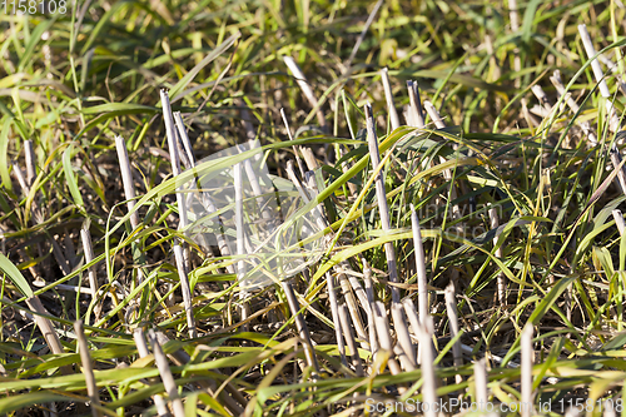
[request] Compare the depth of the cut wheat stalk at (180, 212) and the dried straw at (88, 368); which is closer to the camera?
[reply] dried straw
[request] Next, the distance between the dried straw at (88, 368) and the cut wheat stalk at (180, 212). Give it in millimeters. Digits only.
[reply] 115
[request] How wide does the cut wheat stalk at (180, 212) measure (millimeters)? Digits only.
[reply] 4
